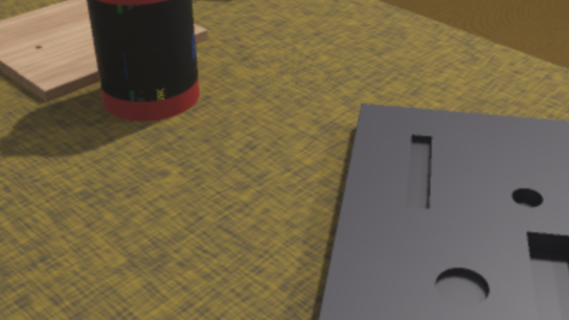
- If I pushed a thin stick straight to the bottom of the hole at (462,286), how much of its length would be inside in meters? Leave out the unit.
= 0.005
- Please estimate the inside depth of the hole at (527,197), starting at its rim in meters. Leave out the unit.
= 0.008
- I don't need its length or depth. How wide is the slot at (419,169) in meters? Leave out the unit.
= 0.013
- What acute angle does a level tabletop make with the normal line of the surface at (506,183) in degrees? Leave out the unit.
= 90
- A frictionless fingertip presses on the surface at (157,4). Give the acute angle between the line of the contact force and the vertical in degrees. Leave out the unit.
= 89
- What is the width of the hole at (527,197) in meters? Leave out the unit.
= 0.017
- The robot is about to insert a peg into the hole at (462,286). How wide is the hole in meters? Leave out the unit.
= 0.026
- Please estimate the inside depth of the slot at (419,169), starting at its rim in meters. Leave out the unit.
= 0.005
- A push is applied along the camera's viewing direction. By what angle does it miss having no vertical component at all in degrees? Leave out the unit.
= 35
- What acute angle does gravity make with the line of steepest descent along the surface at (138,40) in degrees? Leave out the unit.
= 0
